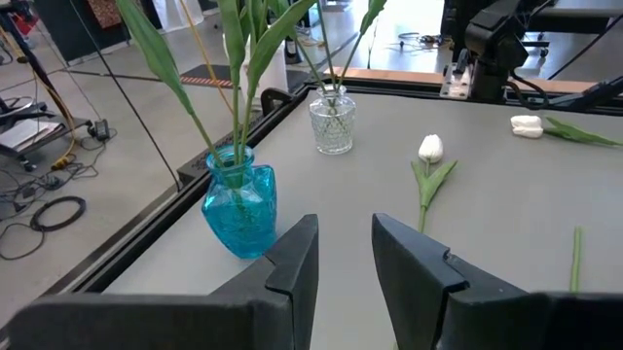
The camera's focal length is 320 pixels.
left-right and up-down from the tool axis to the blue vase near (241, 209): 3.2in to the left; 3.0in down
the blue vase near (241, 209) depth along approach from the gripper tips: 7.1in
